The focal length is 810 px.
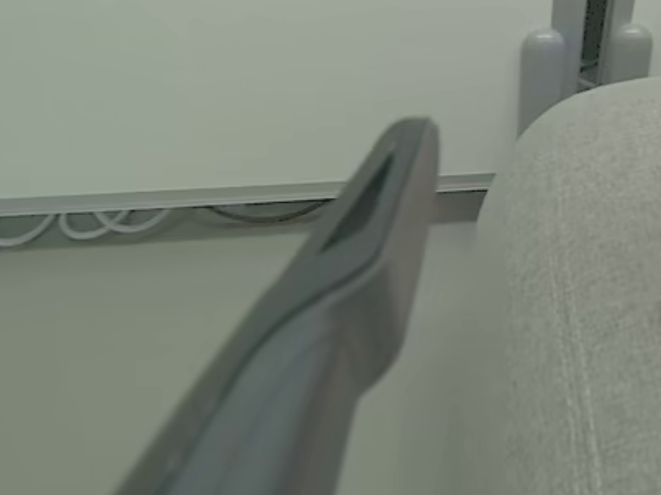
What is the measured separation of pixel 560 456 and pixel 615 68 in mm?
500

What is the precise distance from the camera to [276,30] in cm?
68.9

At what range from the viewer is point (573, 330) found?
0.315 meters

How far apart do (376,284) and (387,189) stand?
0.015 meters

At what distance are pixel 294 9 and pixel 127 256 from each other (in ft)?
1.050

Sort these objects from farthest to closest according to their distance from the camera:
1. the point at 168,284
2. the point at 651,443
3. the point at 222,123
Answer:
the point at 168,284 → the point at 222,123 → the point at 651,443

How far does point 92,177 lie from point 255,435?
76.3 cm

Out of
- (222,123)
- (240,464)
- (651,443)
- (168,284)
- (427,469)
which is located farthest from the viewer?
(168,284)

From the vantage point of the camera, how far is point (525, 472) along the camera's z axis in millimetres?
301

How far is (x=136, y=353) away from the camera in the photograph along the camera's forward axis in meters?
0.785

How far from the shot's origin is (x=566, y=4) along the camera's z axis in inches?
25.67

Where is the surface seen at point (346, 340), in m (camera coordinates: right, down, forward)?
(0.002, 0.009, 0.086)

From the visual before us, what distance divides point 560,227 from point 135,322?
530 millimetres

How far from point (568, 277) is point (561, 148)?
94 millimetres

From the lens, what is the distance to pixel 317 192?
0.810m

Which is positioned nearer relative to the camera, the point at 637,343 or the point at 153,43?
the point at 637,343

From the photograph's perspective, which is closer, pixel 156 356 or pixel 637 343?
pixel 637 343

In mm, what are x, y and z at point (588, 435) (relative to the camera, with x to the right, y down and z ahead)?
(87, 67, 280)

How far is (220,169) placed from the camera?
0.794m

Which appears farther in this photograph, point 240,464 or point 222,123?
point 222,123

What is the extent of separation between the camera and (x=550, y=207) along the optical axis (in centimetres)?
37.4

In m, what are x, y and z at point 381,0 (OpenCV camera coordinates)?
(0.035, -0.201, 0.662)

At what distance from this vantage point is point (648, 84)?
0.424 metres
